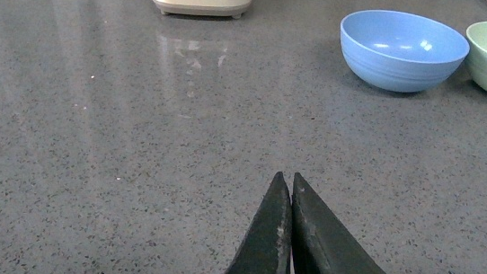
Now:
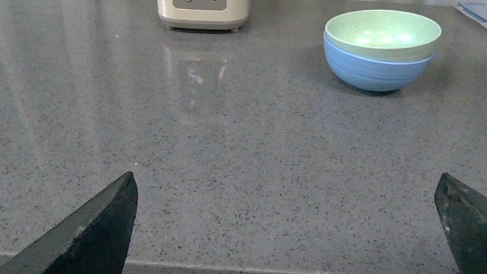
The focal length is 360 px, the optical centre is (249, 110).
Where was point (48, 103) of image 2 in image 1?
[22, 101]
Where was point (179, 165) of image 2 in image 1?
[169, 181]
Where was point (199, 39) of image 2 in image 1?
[196, 27]
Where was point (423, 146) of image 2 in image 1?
[454, 159]
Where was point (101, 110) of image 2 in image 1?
[81, 111]
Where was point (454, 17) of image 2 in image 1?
[475, 4]
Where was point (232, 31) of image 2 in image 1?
[233, 18]
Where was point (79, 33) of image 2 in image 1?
[64, 18]
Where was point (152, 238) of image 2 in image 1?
out of view
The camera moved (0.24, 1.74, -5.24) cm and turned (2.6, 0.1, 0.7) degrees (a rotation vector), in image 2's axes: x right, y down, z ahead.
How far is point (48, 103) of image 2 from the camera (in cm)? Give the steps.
Match in image 1: (22, 101)
Lens distortion: small
With the camera's turn undone = (22, 101) rotated by (-2.6, -0.1, -0.7) degrees = (21, 120)
Parallax in x = 21 - 48 = -27 px
Pixels from centre = 21 - 249 = -228 px
Depth = (focal length * move right - pixels from centre * move ahead) / parallax = (360 * 0.24 - (-228) * (-5.24)) / (-27) = (86.4 - 1194.72) / (-27) = -1108.32 / (-27) = 41.0 cm
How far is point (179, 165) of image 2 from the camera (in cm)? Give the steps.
Match in image 1: (169, 181)
Lens distortion: small
With the camera's turn undone = (169, 181) rotated by (-2.6, -0.1, -0.7) degrees = (169, 199)
Parallax in y = 199 - 165 = 34 px
Pixels from centre = 199 - 110 = 89 px
Depth = (focal length * move down - pixels from centre * move ahead) / parallax = (360 * 1.74 - 89 * (-5.24)) / 34 = (626.4 - (-466.36)) / 34 = 1092.76 / 34 = 32.1 cm
